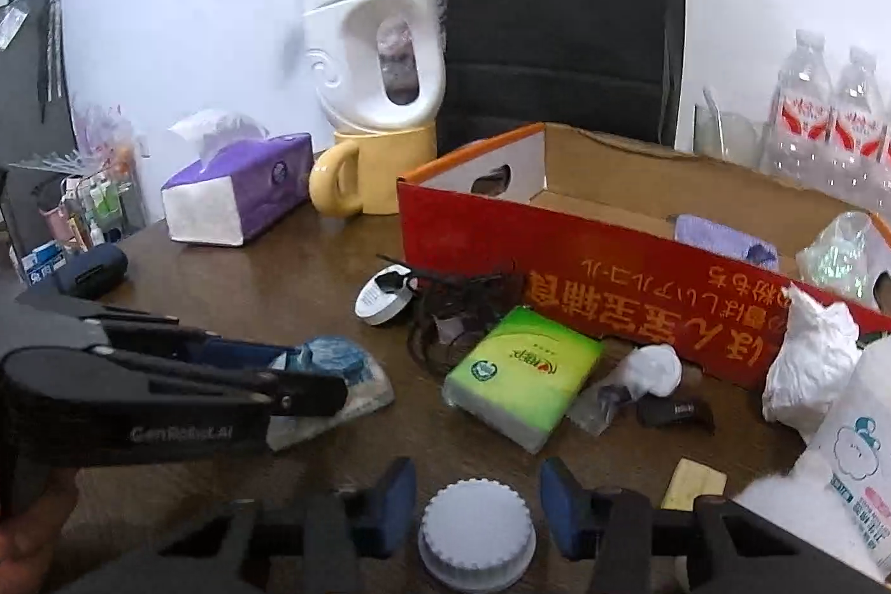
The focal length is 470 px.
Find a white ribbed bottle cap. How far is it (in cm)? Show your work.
Location: (477, 534)
Opposite edges: (420, 523), (535, 549)
Size in the image = √((535 − 420)² + (549 − 523)²) = 118 px
True size ≈ 3.9 cm
Depth = focal length × true size / size in the image = 470 × 3.9 / 118 = 15.5 cm
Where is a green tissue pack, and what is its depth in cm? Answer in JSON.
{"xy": [521, 382], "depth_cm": 20.0}
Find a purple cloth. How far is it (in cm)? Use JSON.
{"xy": [722, 238], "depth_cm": 35.9}
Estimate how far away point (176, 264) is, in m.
0.355
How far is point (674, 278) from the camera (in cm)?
21.4
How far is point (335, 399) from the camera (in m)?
0.187
